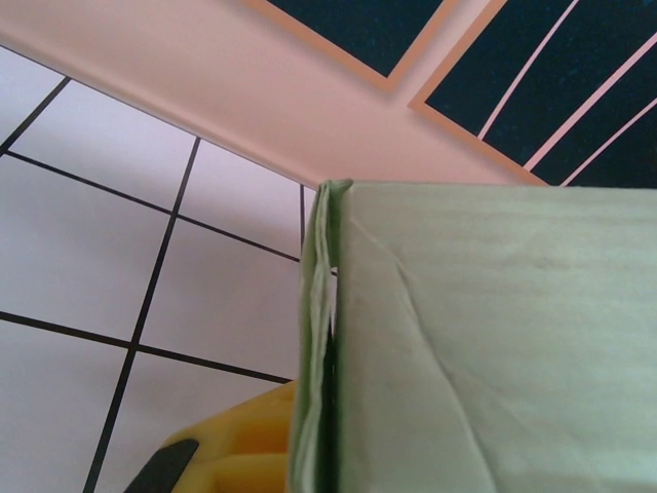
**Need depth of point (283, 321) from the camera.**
Approx. 266 millimeters.

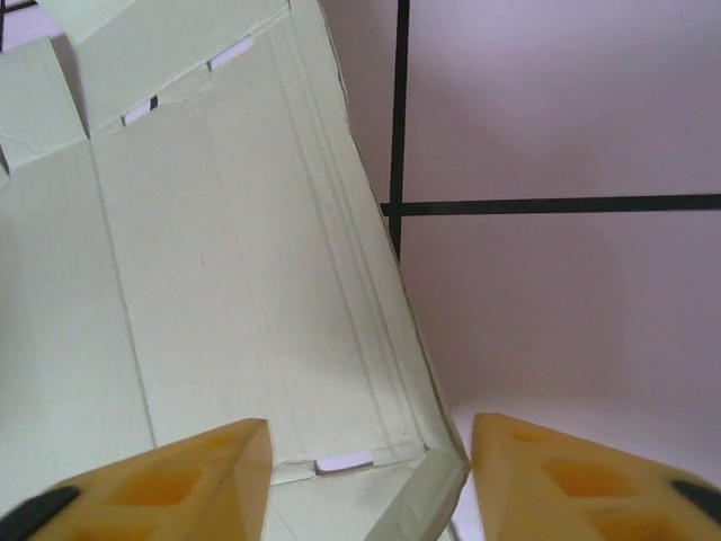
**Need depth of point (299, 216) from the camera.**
Approx. 145 millimeters.

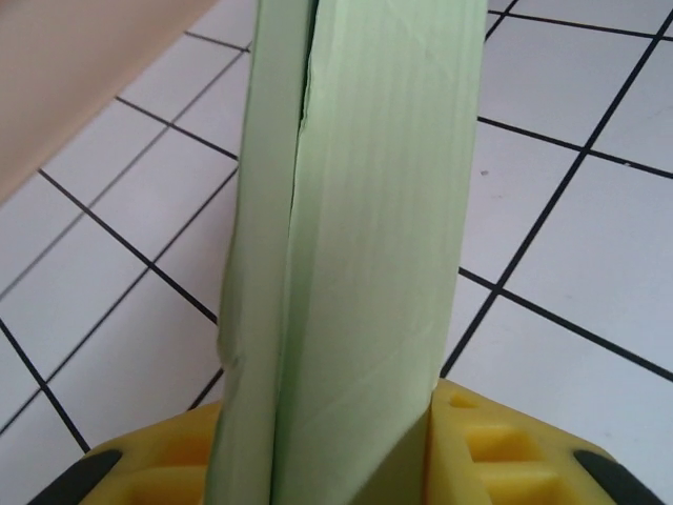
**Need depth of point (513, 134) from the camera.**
Approx. 253 millimeters.

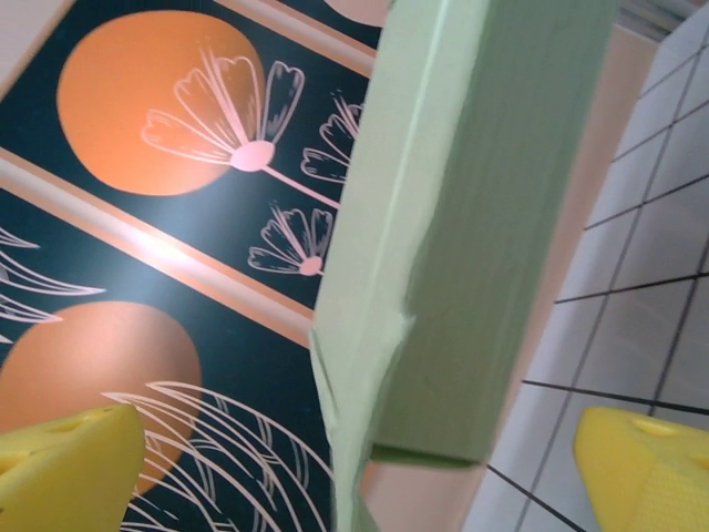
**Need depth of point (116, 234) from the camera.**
Approx. 527 millimeters.

